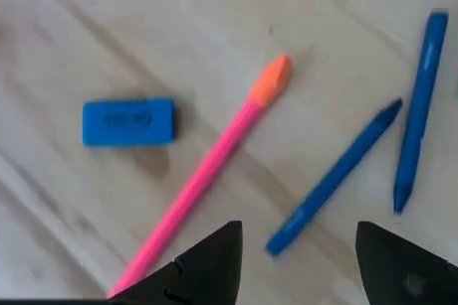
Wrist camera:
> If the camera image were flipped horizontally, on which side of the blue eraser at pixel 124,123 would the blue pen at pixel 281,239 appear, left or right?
left
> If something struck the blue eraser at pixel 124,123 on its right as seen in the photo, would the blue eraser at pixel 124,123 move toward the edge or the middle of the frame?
the edge
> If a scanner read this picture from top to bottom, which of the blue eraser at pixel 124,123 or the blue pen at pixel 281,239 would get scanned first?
the blue eraser
